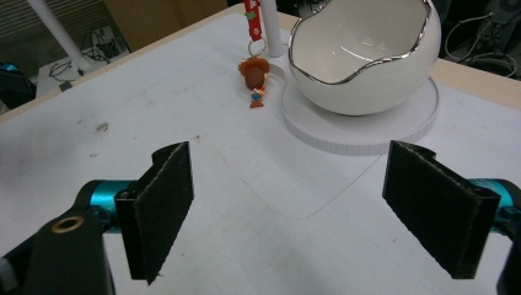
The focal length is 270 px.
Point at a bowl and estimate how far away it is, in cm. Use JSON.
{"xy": [364, 44], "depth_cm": 29.0}
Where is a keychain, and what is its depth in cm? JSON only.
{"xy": [253, 66], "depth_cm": 35.1}
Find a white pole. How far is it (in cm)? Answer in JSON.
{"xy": [76, 58], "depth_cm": 189.0}
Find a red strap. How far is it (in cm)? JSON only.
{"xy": [252, 15], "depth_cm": 33.8}
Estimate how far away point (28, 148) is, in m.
0.372
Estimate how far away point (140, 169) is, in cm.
29.9
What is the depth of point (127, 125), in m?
0.363
